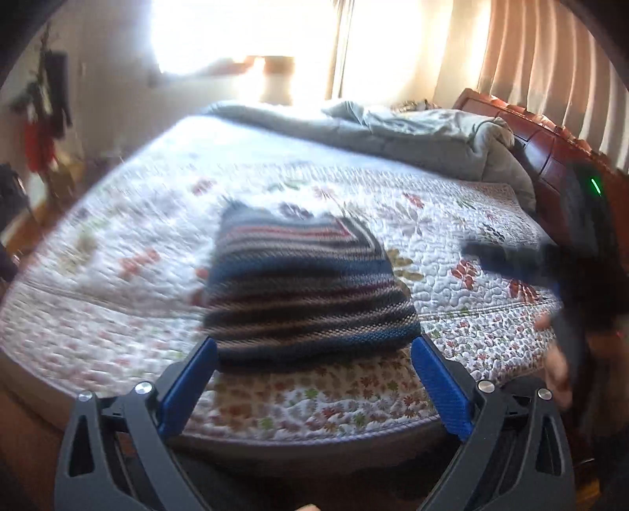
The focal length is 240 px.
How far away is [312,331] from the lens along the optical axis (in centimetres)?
25.0

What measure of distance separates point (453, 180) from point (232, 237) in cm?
93.5

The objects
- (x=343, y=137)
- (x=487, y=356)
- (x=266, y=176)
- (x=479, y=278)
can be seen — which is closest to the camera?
(x=487, y=356)

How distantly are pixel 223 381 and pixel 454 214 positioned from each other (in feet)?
2.29

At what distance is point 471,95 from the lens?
1158 mm

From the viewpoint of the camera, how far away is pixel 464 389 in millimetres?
72

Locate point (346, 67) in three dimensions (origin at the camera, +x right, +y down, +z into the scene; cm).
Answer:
(26.2, -158.8, 142.7)

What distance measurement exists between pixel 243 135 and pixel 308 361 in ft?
3.66

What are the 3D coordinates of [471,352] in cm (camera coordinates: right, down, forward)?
(23.8, 13.0, 29.1)

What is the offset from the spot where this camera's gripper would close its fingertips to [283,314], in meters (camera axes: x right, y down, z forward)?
(-0.032, 0.016, 0.120)

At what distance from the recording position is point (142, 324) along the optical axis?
0.835 ft

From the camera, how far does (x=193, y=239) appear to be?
1.275ft

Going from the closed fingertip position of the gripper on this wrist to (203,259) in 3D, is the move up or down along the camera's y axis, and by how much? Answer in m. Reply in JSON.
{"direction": "up", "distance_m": 0.046}

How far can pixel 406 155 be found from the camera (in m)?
0.92

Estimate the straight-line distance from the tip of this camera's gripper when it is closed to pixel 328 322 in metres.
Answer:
0.13

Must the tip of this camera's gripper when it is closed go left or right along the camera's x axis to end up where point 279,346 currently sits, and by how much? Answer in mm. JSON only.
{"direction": "left", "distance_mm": 35}

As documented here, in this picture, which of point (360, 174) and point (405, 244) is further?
point (360, 174)

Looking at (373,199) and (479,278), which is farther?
(373,199)

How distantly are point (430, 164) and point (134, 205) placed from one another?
1.08 meters

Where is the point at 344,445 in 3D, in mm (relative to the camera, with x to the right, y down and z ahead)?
(33, 193, 208)

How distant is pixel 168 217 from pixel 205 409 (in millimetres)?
392

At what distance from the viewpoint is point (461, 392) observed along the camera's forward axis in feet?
0.23

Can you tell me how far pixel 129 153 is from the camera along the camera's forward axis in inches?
56.80

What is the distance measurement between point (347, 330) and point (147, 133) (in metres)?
2.40

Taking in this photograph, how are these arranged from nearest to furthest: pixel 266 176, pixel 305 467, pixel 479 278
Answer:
1. pixel 305 467
2. pixel 479 278
3. pixel 266 176

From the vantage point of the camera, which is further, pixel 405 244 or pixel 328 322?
pixel 405 244

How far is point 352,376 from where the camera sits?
257 millimetres
